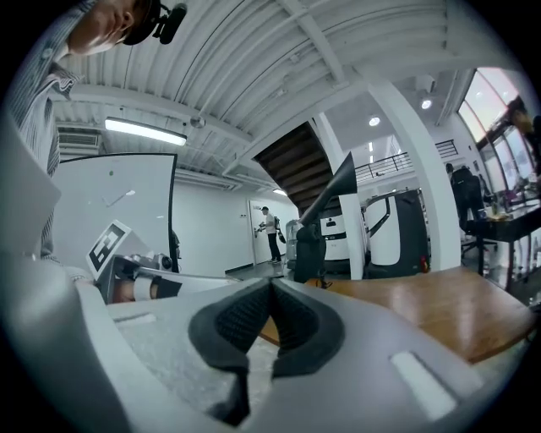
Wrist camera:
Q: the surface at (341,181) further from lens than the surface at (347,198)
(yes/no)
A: No
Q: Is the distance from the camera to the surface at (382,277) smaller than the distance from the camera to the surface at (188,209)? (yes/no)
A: Yes
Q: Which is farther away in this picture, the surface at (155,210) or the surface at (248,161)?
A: The surface at (248,161)
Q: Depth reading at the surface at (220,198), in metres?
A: ~3.29 m
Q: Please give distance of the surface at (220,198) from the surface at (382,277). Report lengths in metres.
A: ~3.64 m
